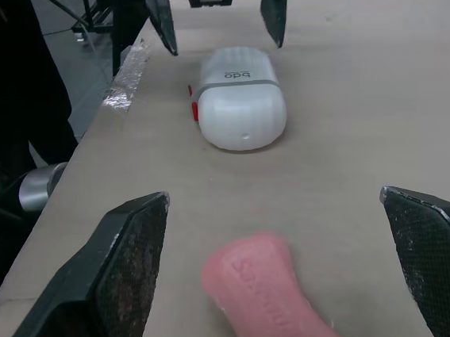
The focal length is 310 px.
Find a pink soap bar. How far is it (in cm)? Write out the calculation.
Location: (248, 277)
Endpoints: (237, 336), (302, 295)
Span in pixels = √((302 - 237)² + (336 - 295)²) = 77 px
Real span ≈ 3.3 cm
Depth = focal length × real span / span in pixels = 310 × 3.3 / 77 = 13.3 cm
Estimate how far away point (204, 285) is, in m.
0.150
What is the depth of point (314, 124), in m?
0.257
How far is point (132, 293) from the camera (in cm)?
7.0
